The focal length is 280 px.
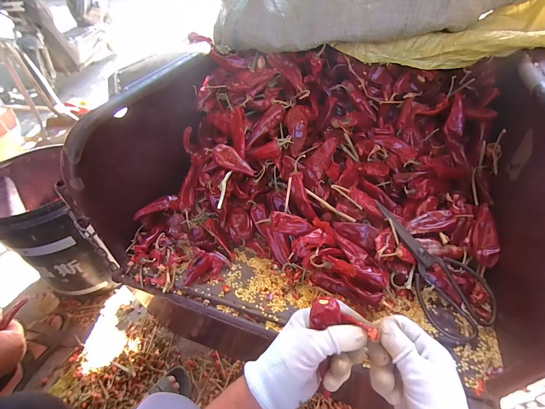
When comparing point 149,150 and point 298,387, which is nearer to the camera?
point 298,387

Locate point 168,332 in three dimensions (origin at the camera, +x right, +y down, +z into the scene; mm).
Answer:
(-287, 353, 770)

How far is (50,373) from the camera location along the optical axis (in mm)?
733

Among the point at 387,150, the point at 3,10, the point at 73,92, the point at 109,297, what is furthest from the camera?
the point at 73,92

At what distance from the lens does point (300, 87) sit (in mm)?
480

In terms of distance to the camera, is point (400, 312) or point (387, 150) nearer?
point (400, 312)

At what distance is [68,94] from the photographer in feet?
6.373

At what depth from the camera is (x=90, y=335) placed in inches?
30.68

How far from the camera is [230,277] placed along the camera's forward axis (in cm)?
42.4

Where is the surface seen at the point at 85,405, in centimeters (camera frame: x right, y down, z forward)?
(-45.8, 49.3, 68.0)

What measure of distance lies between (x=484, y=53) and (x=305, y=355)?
1.601 ft

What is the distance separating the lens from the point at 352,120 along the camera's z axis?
469mm

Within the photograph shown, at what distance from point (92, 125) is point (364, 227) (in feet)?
1.242

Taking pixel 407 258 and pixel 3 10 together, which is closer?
pixel 407 258

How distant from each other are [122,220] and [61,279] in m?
0.491

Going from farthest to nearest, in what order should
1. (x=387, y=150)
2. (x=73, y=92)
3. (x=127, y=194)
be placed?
(x=73, y=92) → (x=387, y=150) → (x=127, y=194)

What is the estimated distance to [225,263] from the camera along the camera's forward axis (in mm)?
433

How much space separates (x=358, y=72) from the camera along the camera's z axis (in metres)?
0.498

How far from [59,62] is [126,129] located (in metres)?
1.981

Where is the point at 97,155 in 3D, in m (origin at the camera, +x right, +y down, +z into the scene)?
(-0.223, -0.063, 0.356)

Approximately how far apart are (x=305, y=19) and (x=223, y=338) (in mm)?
756

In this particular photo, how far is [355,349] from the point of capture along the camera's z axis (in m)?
0.272

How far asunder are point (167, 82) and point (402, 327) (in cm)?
47.1
